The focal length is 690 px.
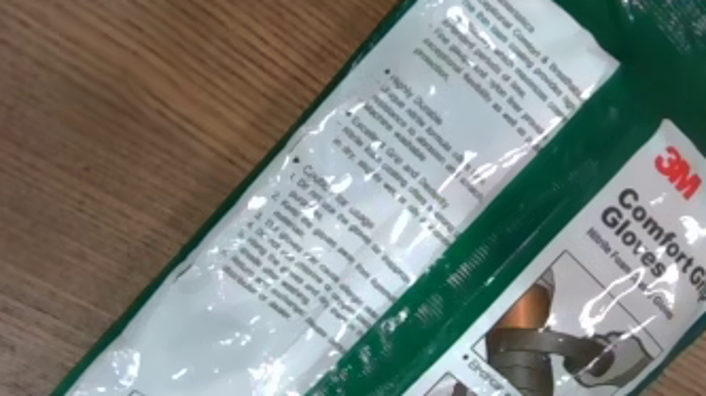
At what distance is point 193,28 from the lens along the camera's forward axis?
0.200m

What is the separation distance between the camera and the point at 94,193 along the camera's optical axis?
0.206 metres

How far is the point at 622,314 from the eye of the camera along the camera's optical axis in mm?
189

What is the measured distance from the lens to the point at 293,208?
0.192 meters

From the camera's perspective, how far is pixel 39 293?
0.211m

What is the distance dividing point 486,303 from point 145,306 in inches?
3.71

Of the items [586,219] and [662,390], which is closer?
[586,219]

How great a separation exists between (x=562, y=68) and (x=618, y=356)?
0.085m

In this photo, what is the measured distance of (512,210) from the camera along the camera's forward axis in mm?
187

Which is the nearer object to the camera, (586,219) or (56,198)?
(586,219)

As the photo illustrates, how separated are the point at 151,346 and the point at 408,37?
110 millimetres

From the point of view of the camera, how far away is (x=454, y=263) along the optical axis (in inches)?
7.43

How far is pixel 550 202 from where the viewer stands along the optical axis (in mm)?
186

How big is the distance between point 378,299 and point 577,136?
2.81 inches

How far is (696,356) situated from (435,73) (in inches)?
5.01

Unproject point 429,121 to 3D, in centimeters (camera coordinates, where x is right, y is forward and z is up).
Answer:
(2.1, 18.7, 2.0)

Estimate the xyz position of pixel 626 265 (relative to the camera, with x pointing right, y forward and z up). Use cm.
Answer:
(7.8, 18.7, -1.9)

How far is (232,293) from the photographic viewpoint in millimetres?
196

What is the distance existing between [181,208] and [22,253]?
45 mm

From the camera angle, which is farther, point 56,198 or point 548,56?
point 56,198

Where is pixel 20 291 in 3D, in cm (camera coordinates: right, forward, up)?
(-9.3, 21.1, -2.7)
